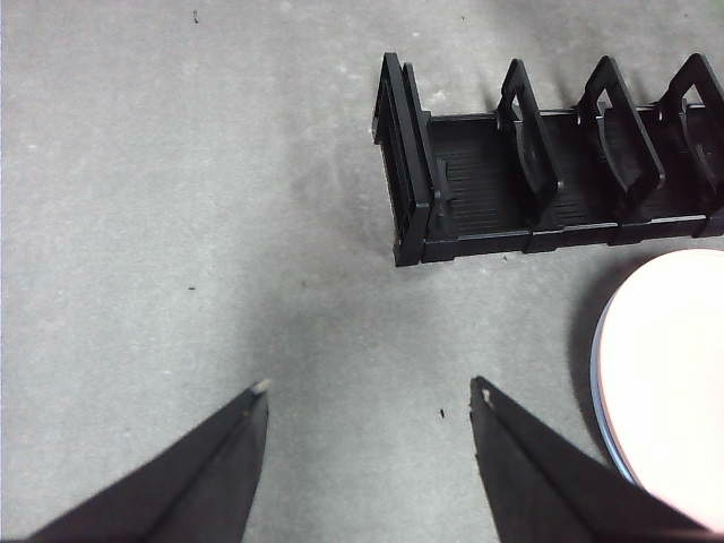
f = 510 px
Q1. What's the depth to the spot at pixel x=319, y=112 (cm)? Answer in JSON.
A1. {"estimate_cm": 41.3}

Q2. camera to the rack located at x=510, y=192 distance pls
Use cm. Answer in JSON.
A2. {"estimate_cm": 38.4}

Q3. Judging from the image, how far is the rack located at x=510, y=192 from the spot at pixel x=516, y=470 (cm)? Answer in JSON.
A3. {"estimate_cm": 31.8}

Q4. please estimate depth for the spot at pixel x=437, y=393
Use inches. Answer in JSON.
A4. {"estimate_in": 12.9}

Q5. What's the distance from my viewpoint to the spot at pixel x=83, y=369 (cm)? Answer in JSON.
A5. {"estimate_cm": 31.4}

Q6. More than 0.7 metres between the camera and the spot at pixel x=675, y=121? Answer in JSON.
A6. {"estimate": false}

